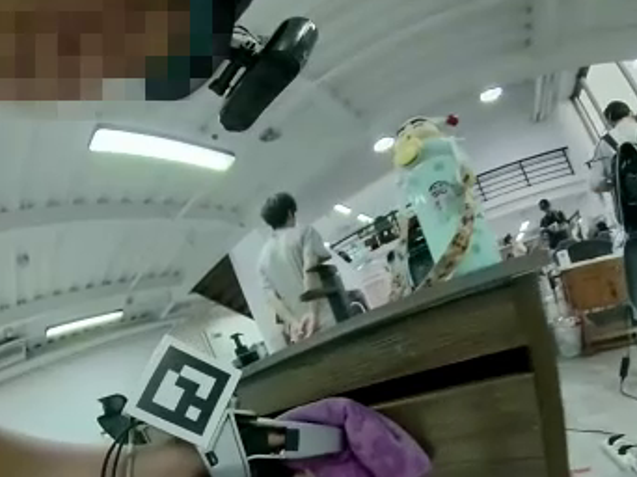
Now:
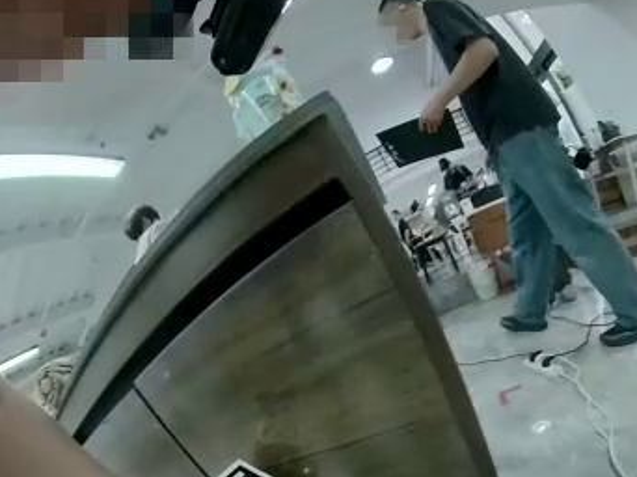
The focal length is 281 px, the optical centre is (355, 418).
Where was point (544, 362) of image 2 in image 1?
[621, 449]
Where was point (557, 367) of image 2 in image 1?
[632, 458]
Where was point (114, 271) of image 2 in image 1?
[207, 256]
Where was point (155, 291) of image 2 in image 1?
[302, 377]
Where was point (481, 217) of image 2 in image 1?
[578, 272]
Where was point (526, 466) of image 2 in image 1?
out of view
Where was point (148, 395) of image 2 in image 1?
hidden
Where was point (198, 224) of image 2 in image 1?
[368, 336]
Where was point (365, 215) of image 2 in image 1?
[543, 391]
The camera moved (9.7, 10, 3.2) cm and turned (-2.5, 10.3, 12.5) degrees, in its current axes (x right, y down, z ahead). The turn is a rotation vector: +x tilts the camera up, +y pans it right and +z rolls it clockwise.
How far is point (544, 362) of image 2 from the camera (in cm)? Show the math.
Match in image 1: (621, 449)
Lens distortion: too large to triangulate
Depth ≈ 102.1 cm
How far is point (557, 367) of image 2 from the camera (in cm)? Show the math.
Match in image 1: (632, 458)
Lens distortion: too large to triangulate
Depth ≈ 95.3 cm
